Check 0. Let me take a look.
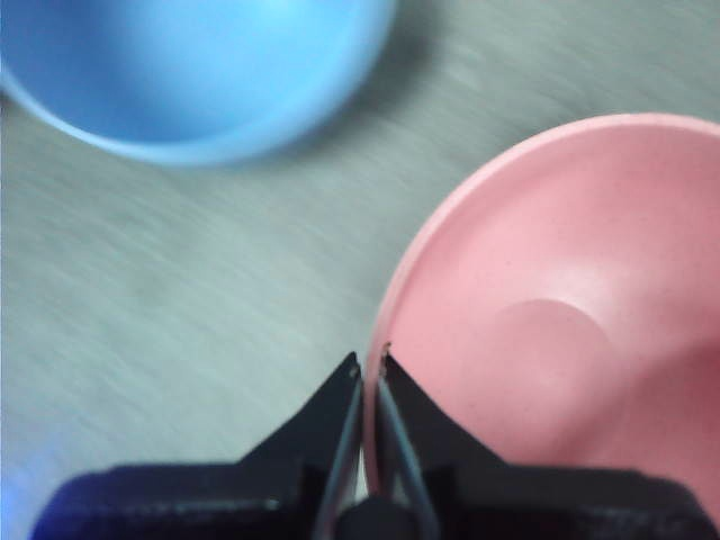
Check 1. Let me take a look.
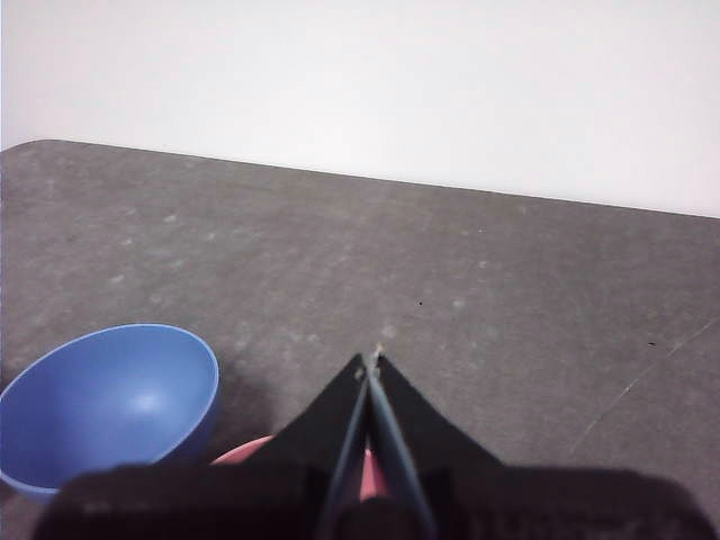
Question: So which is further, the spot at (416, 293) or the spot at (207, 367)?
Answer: The spot at (416, 293).

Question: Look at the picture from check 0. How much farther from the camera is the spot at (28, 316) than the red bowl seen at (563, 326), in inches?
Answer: 2.3 inches.

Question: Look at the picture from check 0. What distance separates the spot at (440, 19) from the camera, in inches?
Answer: 10.2 inches.

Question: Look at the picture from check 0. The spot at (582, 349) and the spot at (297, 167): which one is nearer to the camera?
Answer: The spot at (582, 349).

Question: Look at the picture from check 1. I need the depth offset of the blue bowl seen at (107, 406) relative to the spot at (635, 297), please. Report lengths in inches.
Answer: -5.6 inches.

